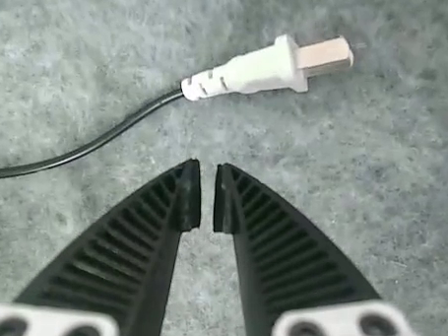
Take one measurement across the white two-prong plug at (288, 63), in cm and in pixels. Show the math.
Real size: about 4.7 cm
Edge pixels: (206, 70), (353, 58)
Size in pixels = sqrt((353 - 206)^2 + (70 - 58)^2) = 147 px
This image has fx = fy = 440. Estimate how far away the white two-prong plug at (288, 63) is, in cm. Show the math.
Depth = focal length * real size / size in pixels = 440 * 4.7 / 147 = 14.1 cm
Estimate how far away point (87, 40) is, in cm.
15.2
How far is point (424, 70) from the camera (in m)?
0.146
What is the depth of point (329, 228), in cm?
15.7
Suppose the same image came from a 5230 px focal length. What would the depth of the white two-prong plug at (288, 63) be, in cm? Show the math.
Depth = focal length * real size / size in pixels = 5230 * 4.7 / 147 = 167.2 cm
